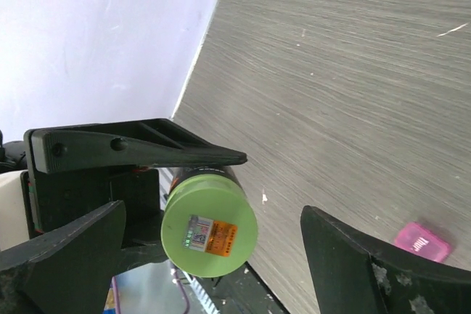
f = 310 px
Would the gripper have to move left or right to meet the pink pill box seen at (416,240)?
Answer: right
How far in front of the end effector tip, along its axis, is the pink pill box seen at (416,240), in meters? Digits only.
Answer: 0.059
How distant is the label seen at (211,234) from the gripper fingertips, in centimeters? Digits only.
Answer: 1.7
